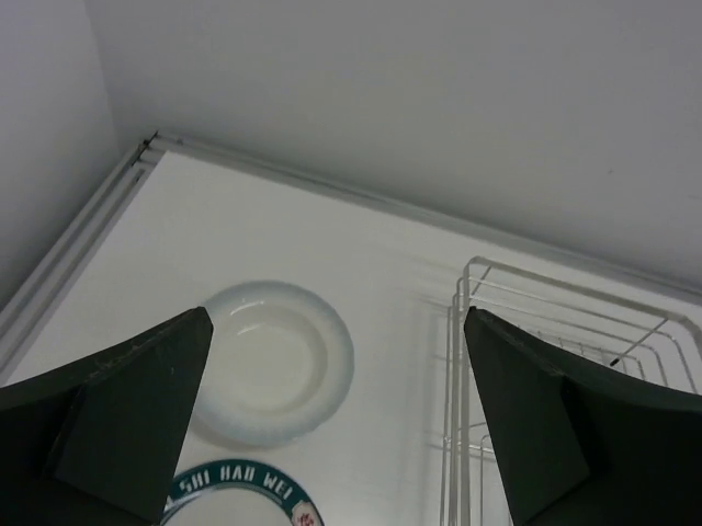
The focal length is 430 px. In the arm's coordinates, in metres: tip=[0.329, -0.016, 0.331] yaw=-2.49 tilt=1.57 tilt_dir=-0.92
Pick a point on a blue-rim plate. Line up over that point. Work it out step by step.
Blue-rim plate: at (236, 494)
Where the gripper would land: (256, 503)
Offset right in the picture ≈ -0.019 m
Offset up in the picture ≈ 0.006 m
Picture right, in the arm's axes = (cos(yaw), sin(yaw)) = (cos(-2.49), sin(-2.49)) = (-0.795, -0.606)
Picture up, in the arm's axes = (-sin(yaw), cos(yaw)) = (0.606, -0.795)
Move = offset right × picture right + offset up × picture up = -0.019 × (-0.795, -0.606) + 0.006 × (0.606, -0.795) = (0.019, 0.007) m
New position = tip + move = (0.329, -0.016) + (0.019, 0.007) = (0.348, -0.009) m
Length of the move = √(0.019² + 0.007²) = 0.02025 m
Already lined up (within 0.02 m)? 0.02025 ≥ 0.02, so no
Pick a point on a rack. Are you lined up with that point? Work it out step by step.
Rack: at (460, 363)
Where the gripper would land: (256, 503)
Offset right in the picture ≈ 0.221 m
Offset up in the picture ≈ 0.158 m
Picture right, in the arm's axes = (cos(yaw), sin(yaw)) = (cos(-2.49), sin(-2.49)) = (-0.795, -0.606)
Picture up, in the arm's axes = (-sin(yaw), cos(yaw)) = (0.606, -0.795)
Move = offset right × picture right + offset up × picture up = 0.221 × (-0.795, -0.606) + 0.158 × (0.606, -0.795) = (-0.080, -0.260) m
New position = tip + move = (0.329, -0.016) + (-0.080, -0.260) = (0.249, -0.276) m
Length of the move = √((-0.080)² + (-0.260)²) = 0.272 m
Lined up (within 0.02 m)? 0.272 ≥ 0.02, so no
